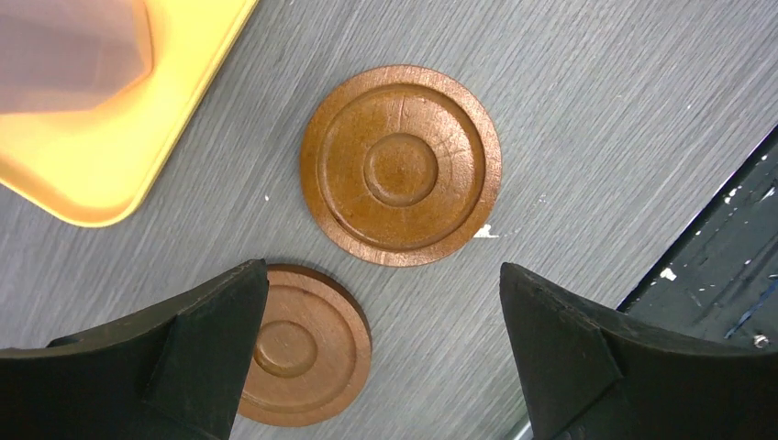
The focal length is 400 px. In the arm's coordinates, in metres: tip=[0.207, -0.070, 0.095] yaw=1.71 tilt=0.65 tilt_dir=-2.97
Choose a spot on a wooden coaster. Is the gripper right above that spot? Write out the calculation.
Wooden coaster: pixel (401, 151)
Spot straight below the gripper: (387, 224)
Error right in the image ≈ 0.008 m
Error up in the image ≈ 0.040 m
Image right, in the arm's axes = (cos(yaw), sin(yaw)) = (cos(1.71), sin(1.71)) = (-0.139, 0.990)
Image up, in the arm's axes = (-sin(yaw), cos(yaw)) = (-0.990, -0.139)
Move = error right × image right + error up × image up = 0.008 × (-0.139, 0.990) + 0.040 × (-0.990, -0.139) = (-0.041, 0.002) m
Target = tip + move = (0.207, -0.070) + (-0.041, 0.002) = (0.166, -0.068) m
Length of the move = √((-0.041)² + 0.002²) = 0.041 m
Lined up (within 0.02 m)? 0.041 ≥ 0.02, so no
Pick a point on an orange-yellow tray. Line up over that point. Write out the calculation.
Orange-yellow tray: pixel (82, 158)
Spot straight below the gripper: (387, 224)
Error right in the image ≈ -0.173 m
Error up in the image ≈ 0.037 m
Image right, in the arm's axes = (cos(yaw), sin(yaw)) = (cos(1.71), sin(1.71)) = (-0.139, 0.990)
Image up, in the arm's axes = (-sin(yaw), cos(yaw)) = (-0.990, -0.139)
Move = error right × image right + error up × image up = -0.173 × (-0.139, 0.990) + 0.037 × (-0.990, -0.139) = (-0.013, -0.176) m
Target = tip + move = (0.207, -0.070) + (-0.013, -0.176) = (0.194, -0.246) m
Length of the move = √((-0.013)² + (-0.176)²) = 0.176 m
Lined up already (within 0.02 m)? 0.176 ≥ 0.02, so no
